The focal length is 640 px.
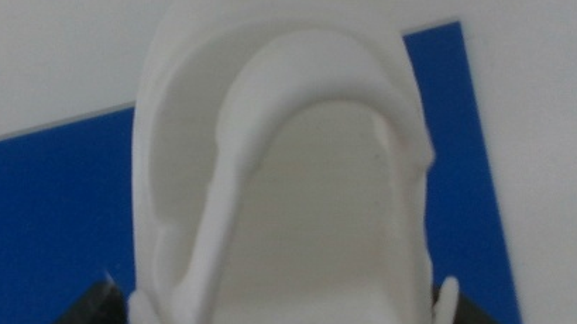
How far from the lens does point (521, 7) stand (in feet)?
0.652

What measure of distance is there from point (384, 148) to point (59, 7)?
4.35 inches

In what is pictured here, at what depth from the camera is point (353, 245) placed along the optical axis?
0.628 feet

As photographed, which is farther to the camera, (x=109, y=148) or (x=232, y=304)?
(x=109, y=148)

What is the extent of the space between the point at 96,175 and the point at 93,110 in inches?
0.83

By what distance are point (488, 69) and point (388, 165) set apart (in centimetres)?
4.1

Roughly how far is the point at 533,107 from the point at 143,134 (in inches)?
4.68

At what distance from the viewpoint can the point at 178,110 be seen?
0.194 metres

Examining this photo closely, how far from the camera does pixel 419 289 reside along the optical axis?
0.203 metres

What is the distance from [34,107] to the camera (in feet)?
0.645

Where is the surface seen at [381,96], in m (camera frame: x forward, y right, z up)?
(0.199, 0.028, 0.020)

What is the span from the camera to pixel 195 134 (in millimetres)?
195

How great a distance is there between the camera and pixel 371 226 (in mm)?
197

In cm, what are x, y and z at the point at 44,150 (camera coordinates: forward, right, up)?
(19.8, -7.8, 0.4)

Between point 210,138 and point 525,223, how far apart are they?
0.099 m

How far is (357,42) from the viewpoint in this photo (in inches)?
7.91

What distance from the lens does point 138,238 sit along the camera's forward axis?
0.203 m

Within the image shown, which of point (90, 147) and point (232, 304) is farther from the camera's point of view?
point (90, 147)

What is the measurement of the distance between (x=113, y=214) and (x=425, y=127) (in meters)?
0.103

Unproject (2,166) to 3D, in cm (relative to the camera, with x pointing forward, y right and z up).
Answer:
(19.7, -9.2, -0.2)
